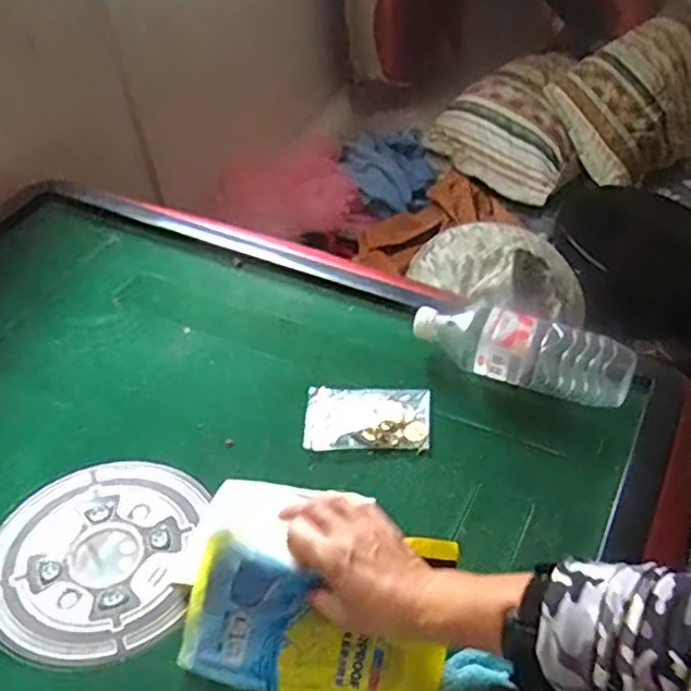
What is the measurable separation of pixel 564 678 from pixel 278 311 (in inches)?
21.32

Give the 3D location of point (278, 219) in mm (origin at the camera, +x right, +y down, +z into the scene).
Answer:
(-122, -238, 1523)

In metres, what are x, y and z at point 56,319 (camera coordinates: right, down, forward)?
(-0.299, -0.019, 0.824)

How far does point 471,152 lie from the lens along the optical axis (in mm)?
1591

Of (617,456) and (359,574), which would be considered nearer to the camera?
(359,574)

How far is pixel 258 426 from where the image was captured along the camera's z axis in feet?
2.331

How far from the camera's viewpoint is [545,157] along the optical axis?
1.535 m

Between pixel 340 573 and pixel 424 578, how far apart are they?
0.058 meters

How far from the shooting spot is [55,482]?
671mm

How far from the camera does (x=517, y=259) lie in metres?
1.121

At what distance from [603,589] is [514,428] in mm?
304

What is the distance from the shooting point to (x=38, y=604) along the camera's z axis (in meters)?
0.588

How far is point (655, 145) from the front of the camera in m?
1.594

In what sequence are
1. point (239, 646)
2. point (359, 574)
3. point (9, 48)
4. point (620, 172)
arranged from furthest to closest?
1. point (620, 172)
2. point (9, 48)
3. point (239, 646)
4. point (359, 574)

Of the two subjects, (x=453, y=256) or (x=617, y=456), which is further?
(x=453, y=256)

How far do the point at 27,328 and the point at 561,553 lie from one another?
59.3 cm

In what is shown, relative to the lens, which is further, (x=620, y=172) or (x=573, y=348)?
(x=620, y=172)

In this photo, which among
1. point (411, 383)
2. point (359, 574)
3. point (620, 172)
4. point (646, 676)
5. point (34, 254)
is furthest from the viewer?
point (620, 172)

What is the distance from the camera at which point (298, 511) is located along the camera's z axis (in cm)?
52.9

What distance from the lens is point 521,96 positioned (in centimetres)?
159.6

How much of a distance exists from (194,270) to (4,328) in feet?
0.673

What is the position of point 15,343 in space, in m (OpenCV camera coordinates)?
(-0.330, 0.007, 0.797)

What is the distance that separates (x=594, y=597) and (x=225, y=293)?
582 mm
